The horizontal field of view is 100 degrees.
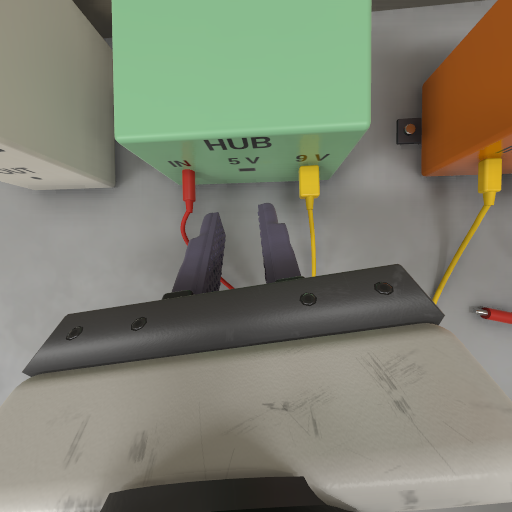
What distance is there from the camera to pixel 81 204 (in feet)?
0.792

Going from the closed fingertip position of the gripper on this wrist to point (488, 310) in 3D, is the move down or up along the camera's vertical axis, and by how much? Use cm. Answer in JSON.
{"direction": "down", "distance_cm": 7.6}

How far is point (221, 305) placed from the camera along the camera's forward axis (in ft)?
0.210

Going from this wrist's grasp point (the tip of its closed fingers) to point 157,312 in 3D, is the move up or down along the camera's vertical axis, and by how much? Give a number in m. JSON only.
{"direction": "down", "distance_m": 0.042}

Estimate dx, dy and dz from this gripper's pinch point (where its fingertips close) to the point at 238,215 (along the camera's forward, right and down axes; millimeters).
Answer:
(76, -8, -18)

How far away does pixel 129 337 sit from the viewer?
0.061 meters

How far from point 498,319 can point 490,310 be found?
0.010 m

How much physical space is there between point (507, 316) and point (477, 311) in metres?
0.023

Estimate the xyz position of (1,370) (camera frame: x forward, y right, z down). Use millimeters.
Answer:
(255, -303, 137)

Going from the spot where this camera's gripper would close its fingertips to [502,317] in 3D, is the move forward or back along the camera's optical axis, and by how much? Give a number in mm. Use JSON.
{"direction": "forward", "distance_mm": 46}

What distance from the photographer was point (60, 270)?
245 millimetres

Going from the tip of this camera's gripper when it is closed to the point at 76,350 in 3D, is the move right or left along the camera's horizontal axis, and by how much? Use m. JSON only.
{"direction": "left", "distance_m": 0.040}

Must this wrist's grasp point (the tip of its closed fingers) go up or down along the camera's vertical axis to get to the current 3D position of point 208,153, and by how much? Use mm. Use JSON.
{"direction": "up", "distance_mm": 49}

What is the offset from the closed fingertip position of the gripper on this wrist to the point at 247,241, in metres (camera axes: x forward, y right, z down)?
(0.076, 0.002, 0.010)

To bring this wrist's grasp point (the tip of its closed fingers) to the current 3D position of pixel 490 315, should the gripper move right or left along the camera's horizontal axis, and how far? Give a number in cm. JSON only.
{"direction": "right", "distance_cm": 22.7}

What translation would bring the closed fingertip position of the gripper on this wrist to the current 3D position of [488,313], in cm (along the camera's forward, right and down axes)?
(4.9, 22.7, 7.8)

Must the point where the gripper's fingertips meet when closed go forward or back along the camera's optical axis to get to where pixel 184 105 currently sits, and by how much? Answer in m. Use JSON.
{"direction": "back", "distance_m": 0.019}

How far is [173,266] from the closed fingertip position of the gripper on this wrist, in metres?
0.121

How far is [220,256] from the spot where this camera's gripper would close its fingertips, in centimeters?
3.6
